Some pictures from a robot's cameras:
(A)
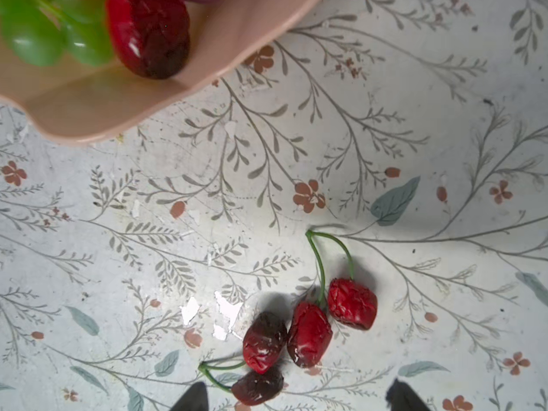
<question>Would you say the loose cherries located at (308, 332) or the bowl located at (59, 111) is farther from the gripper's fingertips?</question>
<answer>bowl</answer>
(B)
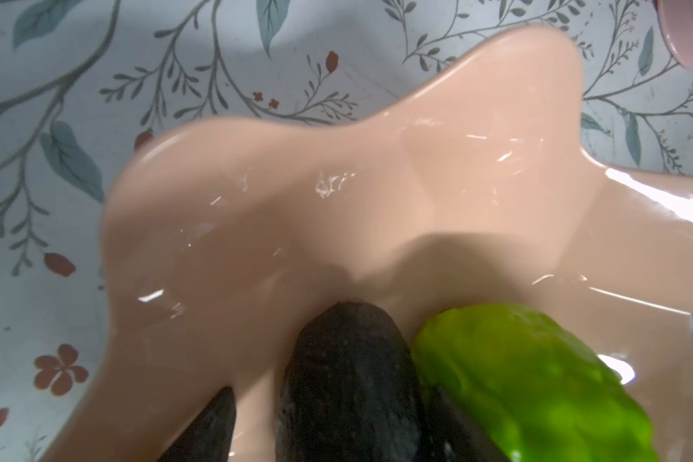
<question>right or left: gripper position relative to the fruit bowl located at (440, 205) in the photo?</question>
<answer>left</answer>
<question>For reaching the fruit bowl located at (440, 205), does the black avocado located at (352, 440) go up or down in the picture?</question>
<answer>up</answer>
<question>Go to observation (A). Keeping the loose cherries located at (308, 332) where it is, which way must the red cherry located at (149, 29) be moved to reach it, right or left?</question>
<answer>right</answer>
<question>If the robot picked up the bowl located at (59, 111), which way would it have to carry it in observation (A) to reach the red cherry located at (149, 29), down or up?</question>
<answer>up</answer>
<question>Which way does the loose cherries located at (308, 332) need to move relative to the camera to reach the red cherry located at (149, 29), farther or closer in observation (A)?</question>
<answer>closer</answer>
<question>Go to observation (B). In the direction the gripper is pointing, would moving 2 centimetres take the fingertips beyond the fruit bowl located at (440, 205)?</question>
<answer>nope</answer>
